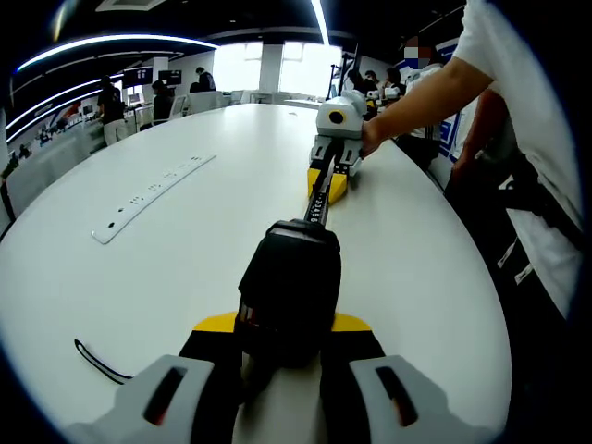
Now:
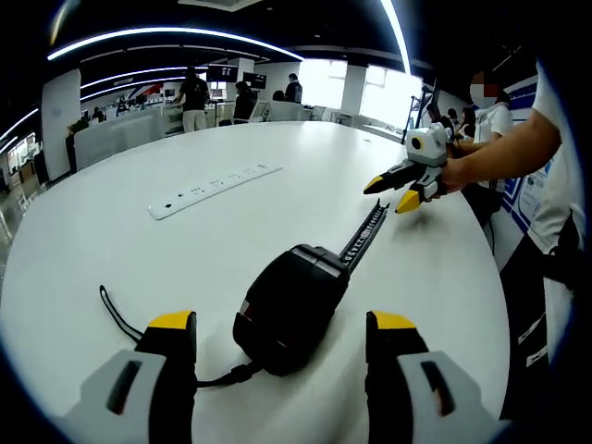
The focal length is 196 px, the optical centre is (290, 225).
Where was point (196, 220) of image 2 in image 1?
[144, 232]
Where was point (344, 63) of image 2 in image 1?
[260, 44]
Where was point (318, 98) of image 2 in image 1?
[235, 83]
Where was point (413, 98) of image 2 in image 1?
[334, 66]
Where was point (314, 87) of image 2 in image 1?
[231, 72]
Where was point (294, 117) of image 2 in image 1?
[214, 106]
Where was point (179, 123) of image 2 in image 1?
[101, 138]
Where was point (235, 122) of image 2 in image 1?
[156, 124]
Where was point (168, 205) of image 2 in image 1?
[112, 224]
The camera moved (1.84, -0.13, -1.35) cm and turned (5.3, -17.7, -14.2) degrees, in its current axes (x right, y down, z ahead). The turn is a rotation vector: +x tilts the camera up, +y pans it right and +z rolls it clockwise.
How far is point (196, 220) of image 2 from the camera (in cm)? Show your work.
Match in image 1: (144, 232)
Lens distortion: too large to triangulate
Depth ≈ 24.4 cm
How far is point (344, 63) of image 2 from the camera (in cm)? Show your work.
Match in image 1: (260, 44)
Lens distortion: too large to triangulate
Depth ≈ 409.1 cm
